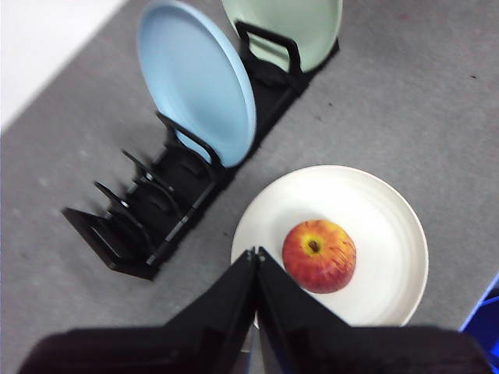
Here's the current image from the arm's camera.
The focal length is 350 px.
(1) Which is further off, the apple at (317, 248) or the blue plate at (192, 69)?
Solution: the blue plate
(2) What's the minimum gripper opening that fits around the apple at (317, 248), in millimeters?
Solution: 69 millimeters
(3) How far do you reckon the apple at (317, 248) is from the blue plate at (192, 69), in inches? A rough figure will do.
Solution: 10 inches
